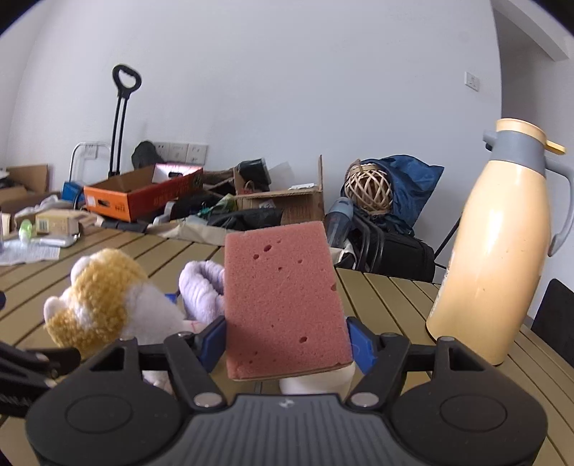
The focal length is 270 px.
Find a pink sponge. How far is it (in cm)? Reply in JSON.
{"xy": [283, 309], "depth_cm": 13.8}
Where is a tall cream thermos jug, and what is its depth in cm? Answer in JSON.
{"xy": [503, 238], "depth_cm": 22.9}
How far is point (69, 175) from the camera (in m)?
0.991
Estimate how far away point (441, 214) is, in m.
1.061
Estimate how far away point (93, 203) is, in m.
0.592
